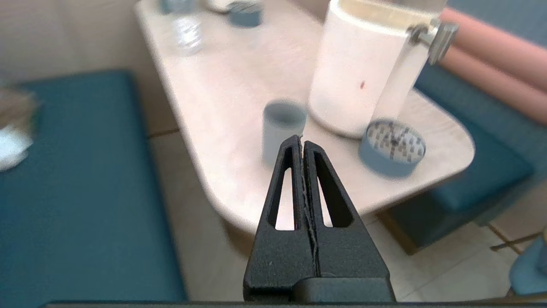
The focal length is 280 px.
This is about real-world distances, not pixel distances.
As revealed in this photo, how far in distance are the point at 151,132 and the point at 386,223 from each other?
1353mm

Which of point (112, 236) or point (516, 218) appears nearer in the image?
point (112, 236)

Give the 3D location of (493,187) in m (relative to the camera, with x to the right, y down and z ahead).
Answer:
(0.813, 0.114, 1.012)

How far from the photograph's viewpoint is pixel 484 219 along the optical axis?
131.9 cm

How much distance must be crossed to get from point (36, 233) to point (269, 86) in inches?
27.77

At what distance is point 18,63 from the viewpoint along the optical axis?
3.661 feet

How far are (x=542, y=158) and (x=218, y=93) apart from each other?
1.308 m

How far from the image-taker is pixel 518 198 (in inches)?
47.57

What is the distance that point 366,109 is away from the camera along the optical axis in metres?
0.562

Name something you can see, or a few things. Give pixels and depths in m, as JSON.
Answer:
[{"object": "cup", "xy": [282, 132], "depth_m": 0.466}]

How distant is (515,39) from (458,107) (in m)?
0.364

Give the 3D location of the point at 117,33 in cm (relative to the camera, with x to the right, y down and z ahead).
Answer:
(-68.1, -53.9, 120.5)

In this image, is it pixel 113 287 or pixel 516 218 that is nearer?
pixel 113 287

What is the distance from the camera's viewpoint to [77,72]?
4.060 feet

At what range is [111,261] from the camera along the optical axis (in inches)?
26.06

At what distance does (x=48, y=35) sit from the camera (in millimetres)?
1101

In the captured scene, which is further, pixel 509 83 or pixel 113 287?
pixel 509 83

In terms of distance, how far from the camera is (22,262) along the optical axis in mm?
643
